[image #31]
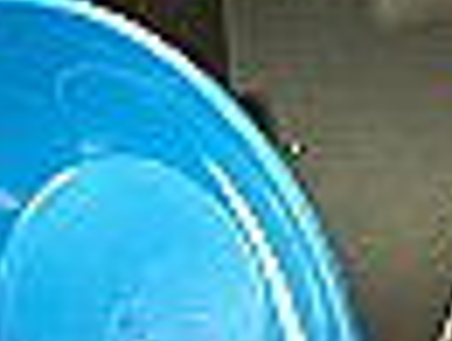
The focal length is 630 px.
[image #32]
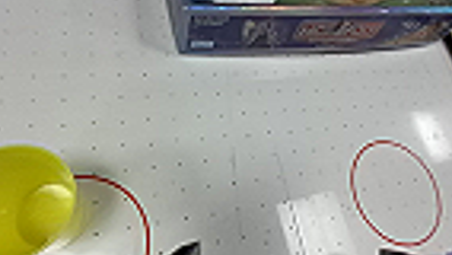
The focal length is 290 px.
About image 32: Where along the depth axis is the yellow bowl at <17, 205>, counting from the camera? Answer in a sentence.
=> The z-distance from the camera to the yellow bowl at <17, 205> is 9.4 inches.
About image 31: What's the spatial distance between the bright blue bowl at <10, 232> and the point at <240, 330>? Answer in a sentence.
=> A straight line from the bright blue bowl at <10, 232> to the point at <240, 330> would be 3.2 inches long.
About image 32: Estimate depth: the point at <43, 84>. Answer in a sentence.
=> The picture puts the point at <43, 84> at a depth of 11.3 inches.
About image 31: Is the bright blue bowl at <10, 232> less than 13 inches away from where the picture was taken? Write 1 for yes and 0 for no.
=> 1
